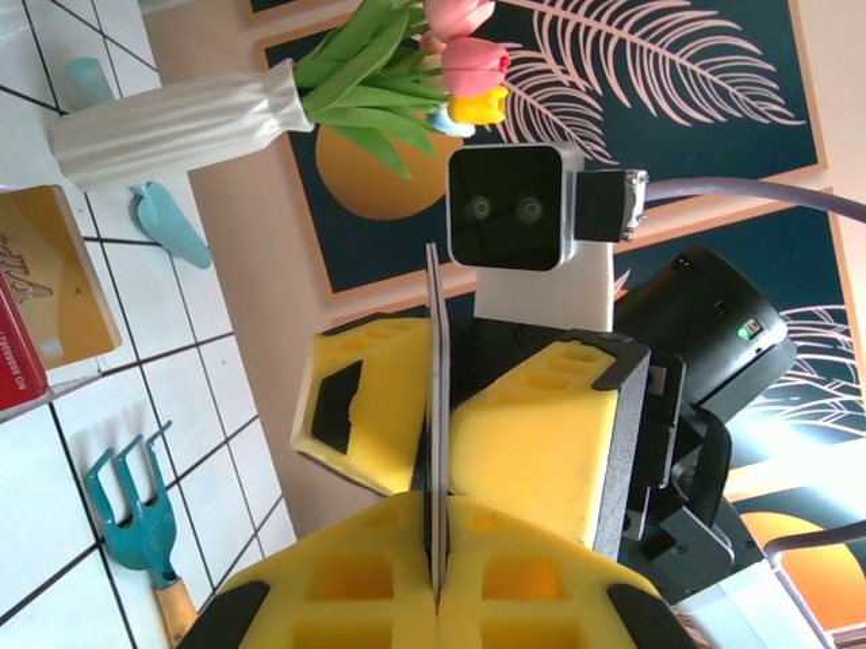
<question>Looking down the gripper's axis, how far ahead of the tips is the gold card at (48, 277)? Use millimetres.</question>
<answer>Estimated 171 mm.</answer>
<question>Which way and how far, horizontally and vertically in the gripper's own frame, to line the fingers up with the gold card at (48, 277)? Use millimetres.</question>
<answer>Move 188 mm left and 20 mm down.</answer>
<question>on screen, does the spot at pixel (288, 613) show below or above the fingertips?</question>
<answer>The spot at pixel (288, 613) appears below the fingertips in the shot.</answer>
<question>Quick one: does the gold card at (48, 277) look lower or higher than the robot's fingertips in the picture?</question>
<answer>The gold card at (48, 277) is higher in the picture.</answer>
